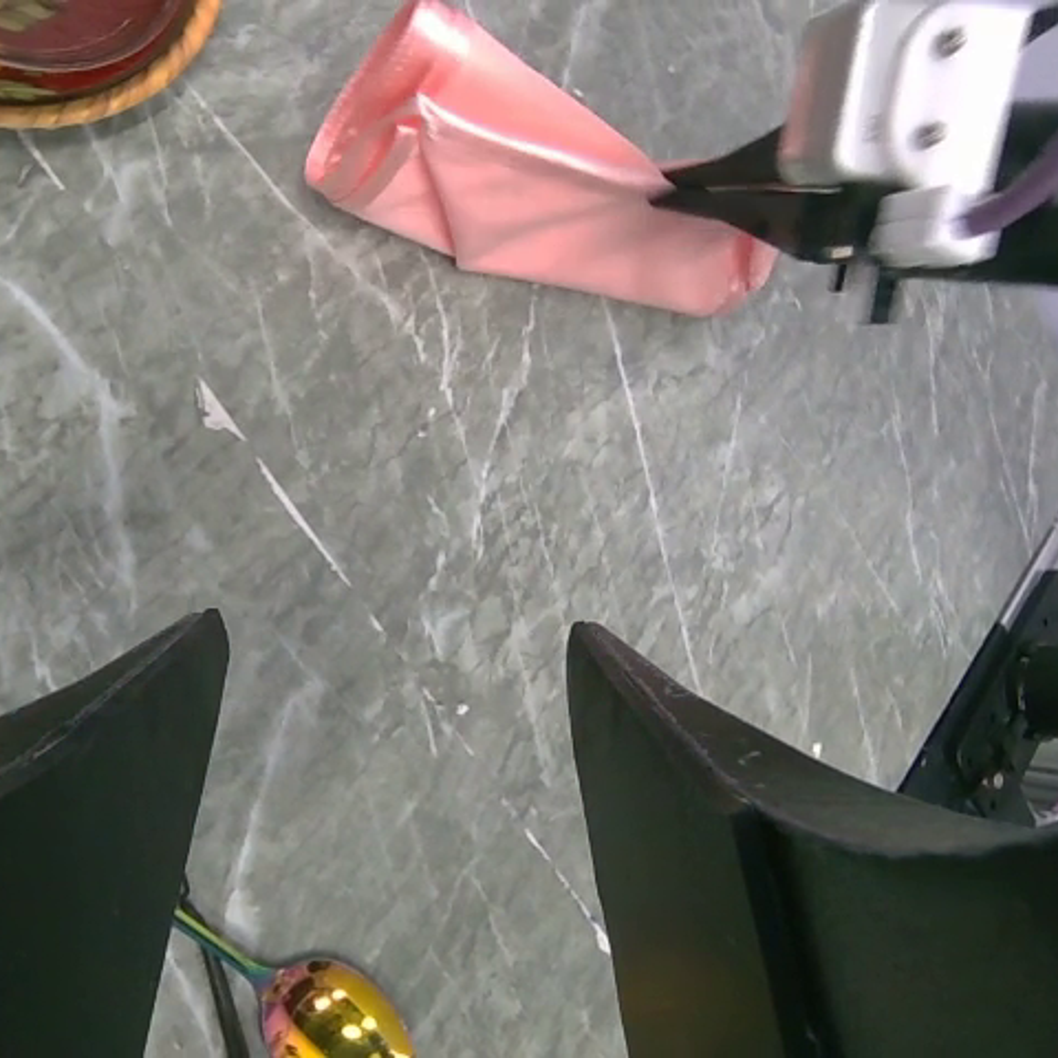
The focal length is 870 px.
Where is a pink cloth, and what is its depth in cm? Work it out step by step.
Pixel: (446, 144)
Edge pixels: (485, 272), (600, 121)
Apparent size = √((600 - 485)² + (272 - 121)²) = 190 px
Real size ≈ 7.7 cm
Distance = focal length · real size / apparent size = 870 · 7.7 / 190 = 35.3 cm
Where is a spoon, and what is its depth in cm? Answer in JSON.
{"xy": [320, 1008], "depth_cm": 31.2}
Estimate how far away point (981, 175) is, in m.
0.21
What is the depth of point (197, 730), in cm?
13.4
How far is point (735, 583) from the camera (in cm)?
46.9
